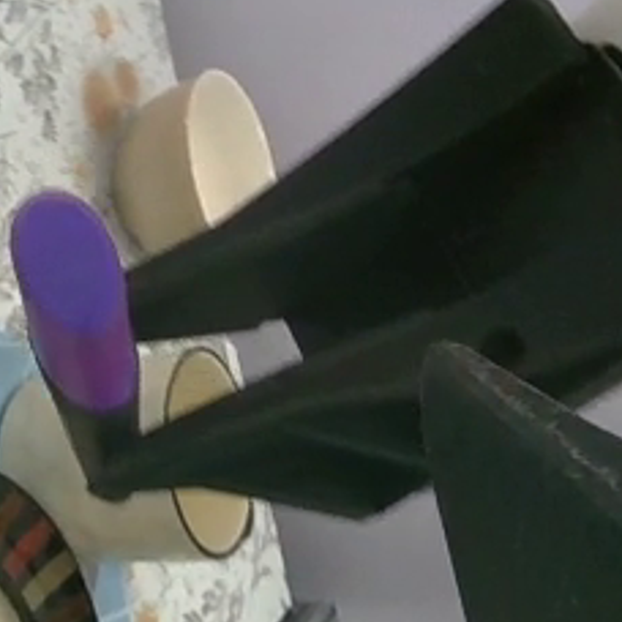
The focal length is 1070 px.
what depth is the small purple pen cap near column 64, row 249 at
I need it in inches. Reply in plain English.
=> The camera sees the small purple pen cap near column 64, row 249 at a depth of 6.3 inches.
